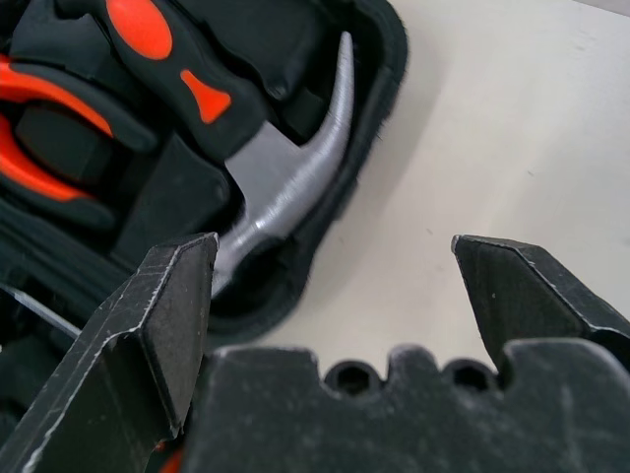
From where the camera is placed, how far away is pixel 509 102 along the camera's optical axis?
157mm

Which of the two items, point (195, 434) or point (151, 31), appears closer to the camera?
point (195, 434)

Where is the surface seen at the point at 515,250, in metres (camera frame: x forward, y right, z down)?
(0.079, 0.041, 0.003)

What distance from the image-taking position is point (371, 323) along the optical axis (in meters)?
0.154

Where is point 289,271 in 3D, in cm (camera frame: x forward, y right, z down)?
(14.6, -0.8, 1.4)

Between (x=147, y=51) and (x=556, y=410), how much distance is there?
0.564 ft

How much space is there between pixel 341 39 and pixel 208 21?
0.054 meters

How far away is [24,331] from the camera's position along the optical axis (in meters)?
0.168

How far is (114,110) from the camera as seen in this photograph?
0.155 metres

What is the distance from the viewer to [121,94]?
0.160 metres

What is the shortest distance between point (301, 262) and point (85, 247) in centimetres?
9.1

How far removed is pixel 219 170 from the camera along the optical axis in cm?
15.0

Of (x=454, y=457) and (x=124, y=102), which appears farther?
(x=124, y=102)

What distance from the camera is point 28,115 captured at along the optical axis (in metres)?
0.169

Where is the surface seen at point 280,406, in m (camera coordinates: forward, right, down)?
(0.045, -0.004, 0.020)

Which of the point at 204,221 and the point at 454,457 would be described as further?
the point at 204,221

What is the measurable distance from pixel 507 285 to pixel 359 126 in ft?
0.291

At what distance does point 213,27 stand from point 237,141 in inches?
1.91

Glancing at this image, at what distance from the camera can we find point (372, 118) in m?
0.149

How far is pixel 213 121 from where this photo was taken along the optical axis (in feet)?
0.490

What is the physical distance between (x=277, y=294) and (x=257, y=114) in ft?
0.225
